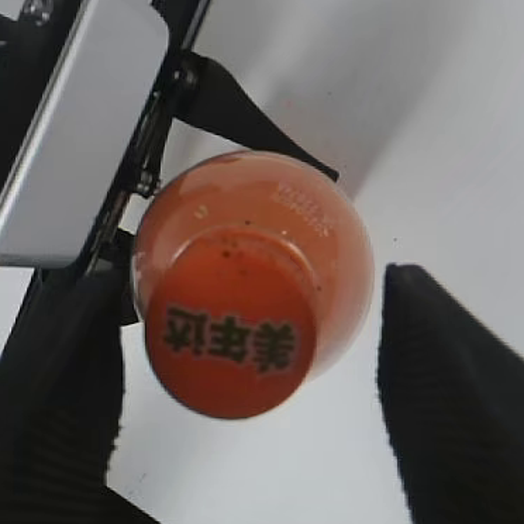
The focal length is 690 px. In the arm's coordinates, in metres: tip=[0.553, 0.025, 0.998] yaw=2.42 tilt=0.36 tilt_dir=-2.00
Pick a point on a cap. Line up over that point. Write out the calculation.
Cap: at (235, 338)
Spot straight below the gripper: (253, 322)
Offset right in the image ~ -0.002 m
Offset up in the image ~ -0.001 m
Image right, in the arm's axes = (cos(yaw), sin(yaw)) = (cos(2.42), sin(2.42)) = (-0.751, 0.661)
Image up, in the arm's axes = (-sin(yaw), cos(yaw)) = (-0.661, -0.751)
Move = offset right * image right + offset up * image up = -0.002 * (-0.751, 0.661) + (-0.001) * (-0.661, -0.751) = (0.002, -0.001) m
Goal = tip + move = (0.553, 0.025) + (0.002, -0.001) = (0.555, 0.024) m
Distance to move = sqrt(0.002**2 + (-0.001)**2) = 0.002 m
Already lined up (within 0.02 m)? 0.002 < 0.02, so yes
